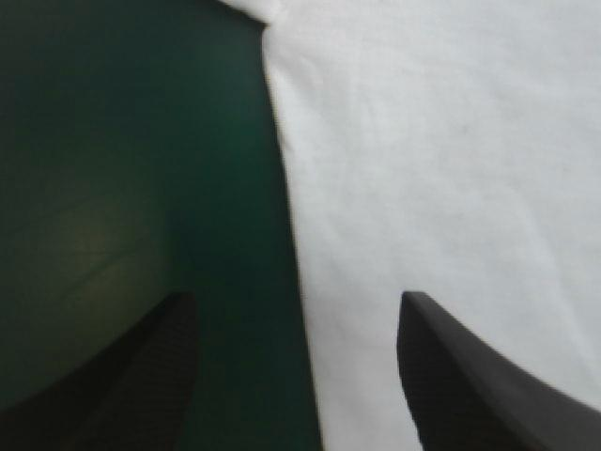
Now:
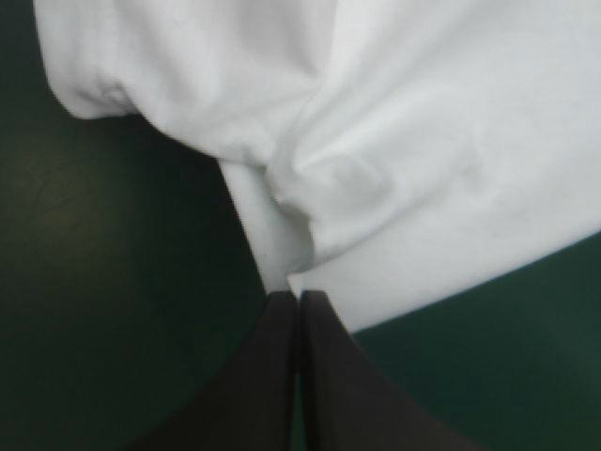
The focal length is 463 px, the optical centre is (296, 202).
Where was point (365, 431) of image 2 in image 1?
on the gripper
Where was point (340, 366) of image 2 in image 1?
on the gripper
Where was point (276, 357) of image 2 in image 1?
on the gripper
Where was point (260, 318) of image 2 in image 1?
on the gripper
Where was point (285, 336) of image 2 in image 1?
on the gripper
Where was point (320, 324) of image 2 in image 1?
on the gripper
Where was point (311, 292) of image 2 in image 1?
on the gripper
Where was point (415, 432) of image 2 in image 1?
on the gripper
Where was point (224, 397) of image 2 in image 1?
on the gripper
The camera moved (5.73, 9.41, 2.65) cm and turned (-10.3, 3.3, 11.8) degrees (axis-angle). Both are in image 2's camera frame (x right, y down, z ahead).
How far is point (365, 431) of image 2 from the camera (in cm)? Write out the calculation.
In image 1: it moves with the camera, so can't triangulate
Depth ~ 6.2 cm
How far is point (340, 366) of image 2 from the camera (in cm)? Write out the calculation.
In image 1: it moves with the camera, so can't triangulate
Depth ~ 8.1 cm
